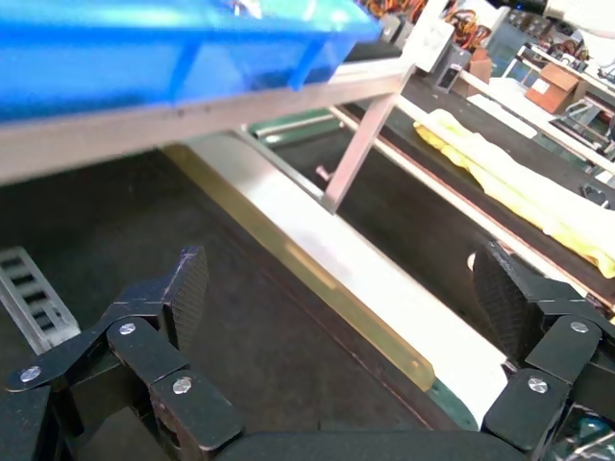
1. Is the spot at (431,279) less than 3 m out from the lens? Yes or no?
Yes
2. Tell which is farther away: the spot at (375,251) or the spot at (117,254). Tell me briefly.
The spot at (375,251) is more distant.
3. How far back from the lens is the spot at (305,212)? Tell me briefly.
About 0.628 m.
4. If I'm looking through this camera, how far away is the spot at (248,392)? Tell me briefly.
It's 0.382 m away.
